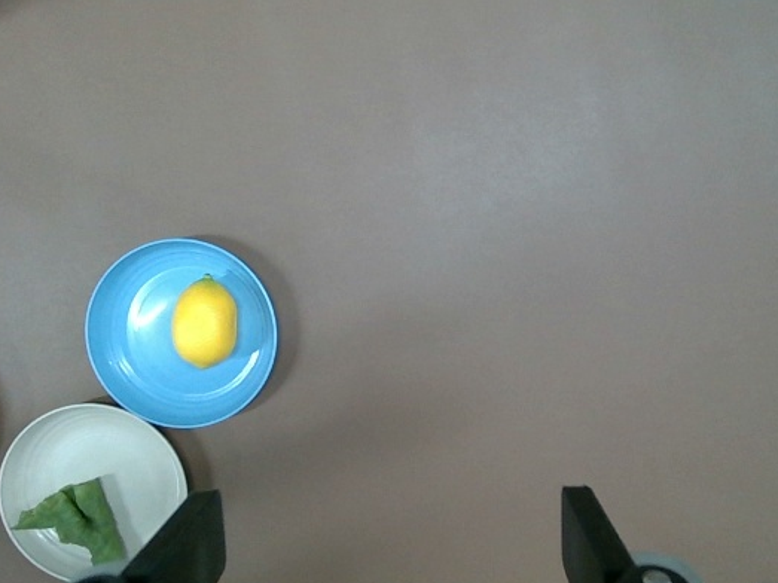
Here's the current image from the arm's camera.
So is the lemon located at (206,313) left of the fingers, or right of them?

left

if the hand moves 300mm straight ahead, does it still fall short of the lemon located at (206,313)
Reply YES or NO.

YES

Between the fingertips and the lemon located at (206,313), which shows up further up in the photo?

the lemon located at (206,313)

